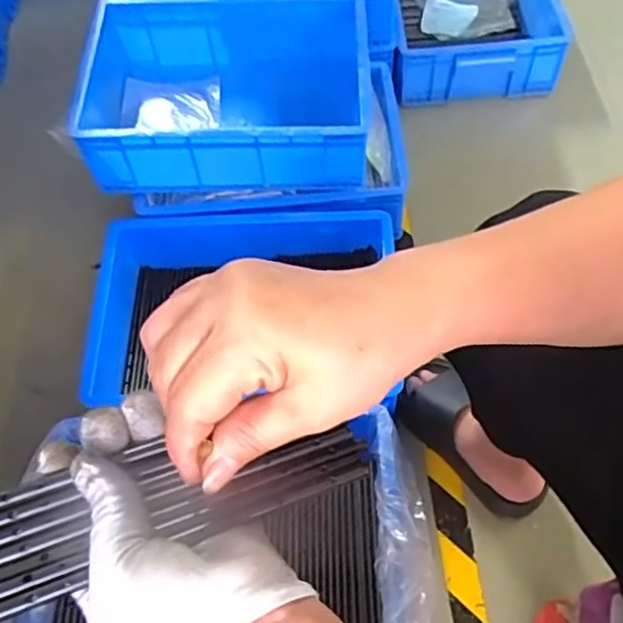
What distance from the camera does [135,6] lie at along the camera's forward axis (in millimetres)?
1122

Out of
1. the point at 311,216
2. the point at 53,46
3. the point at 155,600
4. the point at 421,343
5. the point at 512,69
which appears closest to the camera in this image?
the point at 155,600

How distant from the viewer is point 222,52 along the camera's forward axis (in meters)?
1.143

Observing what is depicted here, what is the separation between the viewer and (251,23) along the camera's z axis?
3.683 feet

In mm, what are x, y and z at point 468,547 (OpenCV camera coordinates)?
(200, 301, 746)

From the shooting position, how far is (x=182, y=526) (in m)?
0.277

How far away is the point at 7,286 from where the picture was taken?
3.367ft

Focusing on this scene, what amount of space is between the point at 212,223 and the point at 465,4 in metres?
0.750

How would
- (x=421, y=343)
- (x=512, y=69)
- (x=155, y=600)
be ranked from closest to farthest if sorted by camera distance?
(x=155, y=600) → (x=421, y=343) → (x=512, y=69)

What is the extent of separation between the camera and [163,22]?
113.7cm

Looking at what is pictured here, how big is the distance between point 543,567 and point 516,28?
42.04 inches

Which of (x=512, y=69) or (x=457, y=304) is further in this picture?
(x=512, y=69)

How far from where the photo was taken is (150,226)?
965 mm

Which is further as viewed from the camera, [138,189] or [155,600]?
[138,189]

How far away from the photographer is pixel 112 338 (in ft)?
2.931

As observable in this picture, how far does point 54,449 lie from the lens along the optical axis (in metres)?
0.286

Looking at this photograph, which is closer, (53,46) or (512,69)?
(512,69)

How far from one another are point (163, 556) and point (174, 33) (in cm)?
106.1

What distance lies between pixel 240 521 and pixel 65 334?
826mm

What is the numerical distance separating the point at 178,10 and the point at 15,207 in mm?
645

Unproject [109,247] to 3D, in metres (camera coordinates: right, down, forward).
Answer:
(-0.292, -0.083, 0.972)

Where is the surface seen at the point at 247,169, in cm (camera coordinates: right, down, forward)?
(-8.7, -19.4, 95.9)

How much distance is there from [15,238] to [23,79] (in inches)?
20.52
